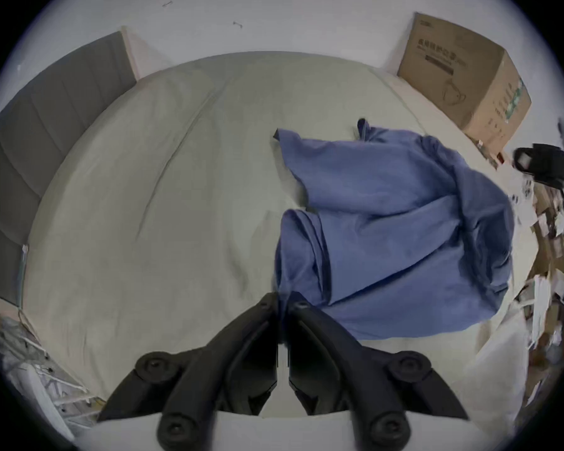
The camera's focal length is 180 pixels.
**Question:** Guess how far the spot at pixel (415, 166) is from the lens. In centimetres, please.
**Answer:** 20

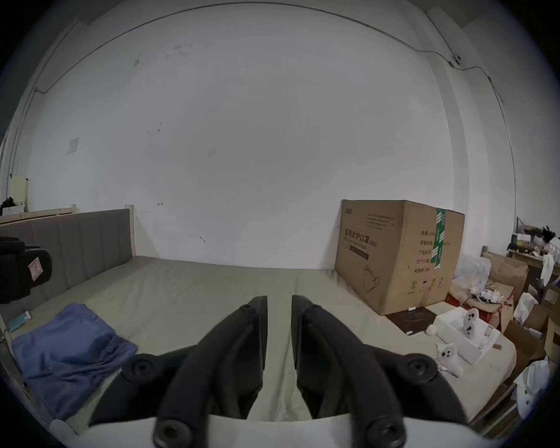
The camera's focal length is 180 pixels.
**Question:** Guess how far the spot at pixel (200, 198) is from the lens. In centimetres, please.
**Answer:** 108

